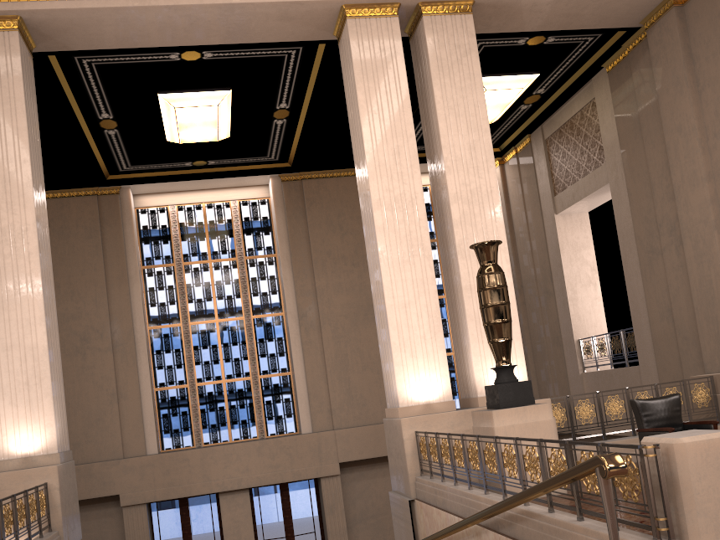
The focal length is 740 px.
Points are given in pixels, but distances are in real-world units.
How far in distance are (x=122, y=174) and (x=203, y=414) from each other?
5317 mm

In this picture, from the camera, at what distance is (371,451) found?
15194 millimetres

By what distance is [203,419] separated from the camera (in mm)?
15660

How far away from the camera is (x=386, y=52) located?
32.7 feet

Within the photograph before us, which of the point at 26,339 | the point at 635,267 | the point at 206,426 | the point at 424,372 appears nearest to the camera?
the point at 26,339

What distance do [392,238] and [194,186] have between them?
8076 mm

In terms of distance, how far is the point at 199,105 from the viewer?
1226 centimetres

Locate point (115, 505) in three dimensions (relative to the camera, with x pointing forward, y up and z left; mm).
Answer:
(14657, -4813, 5007)

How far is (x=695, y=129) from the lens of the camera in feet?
34.9

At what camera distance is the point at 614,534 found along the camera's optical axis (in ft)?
12.6

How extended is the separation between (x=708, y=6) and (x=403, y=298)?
581cm

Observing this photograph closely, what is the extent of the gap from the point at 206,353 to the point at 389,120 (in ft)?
26.6

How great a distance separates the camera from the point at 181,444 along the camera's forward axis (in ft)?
50.7

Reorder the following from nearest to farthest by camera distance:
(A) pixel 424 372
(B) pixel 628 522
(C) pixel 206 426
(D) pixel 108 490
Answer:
(B) pixel 628 522, (A) pixel 424 372, (D) pixel 108 490, (C) pixel 206 426

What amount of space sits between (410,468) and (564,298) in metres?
7.56

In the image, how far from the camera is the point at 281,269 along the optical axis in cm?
1604

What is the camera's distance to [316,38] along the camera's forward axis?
10690mm

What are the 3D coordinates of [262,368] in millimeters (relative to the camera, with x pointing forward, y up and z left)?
(16102, -2178, 2153)

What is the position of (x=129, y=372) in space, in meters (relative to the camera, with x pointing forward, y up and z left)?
(14.98, -2.10, 4.76)

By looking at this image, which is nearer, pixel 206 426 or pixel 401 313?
pixel 401 313

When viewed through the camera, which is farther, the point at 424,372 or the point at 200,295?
the point at 200,295

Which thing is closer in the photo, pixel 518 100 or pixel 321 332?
pixel 518 100

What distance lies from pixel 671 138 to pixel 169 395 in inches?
425
